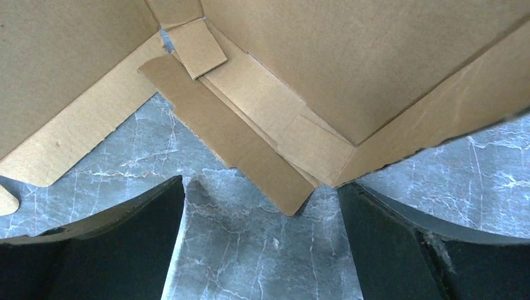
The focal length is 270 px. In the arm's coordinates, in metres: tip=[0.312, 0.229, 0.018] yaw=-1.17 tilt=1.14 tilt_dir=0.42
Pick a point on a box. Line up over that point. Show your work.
Box: at (317, 87)
Going straight down, the gripper lands at: (261, 182)
Gap right in the picture ≈ 0.030 m
Gap up in the picture ≈ 0.045 m
Picture right, in the arm's axes = (cos(yaw), sin(yaw)) = (cos(-1.17), sin(-1.17)) = (0.390, -0.921)
Picture up, in the arm's axes = (-sin(yaw), cos(yaw)) = (0.921, 0.390)
Move = gap right × picture right + gap up × picture up = 0.030 × (0.390, -0.921) + 0.045 × (0.921, 0.390) = (0.053, -0.010) m
Goal = tip + move = (0.312, 0.229) + (0.053, -0.010) = (0.365, 0.219) m
Distance to move = √(0.053² + (-0.010)²) = 0.054 m
Lined up before moving (within 0.02 m)? 0.054 ≥ 0.02, so no
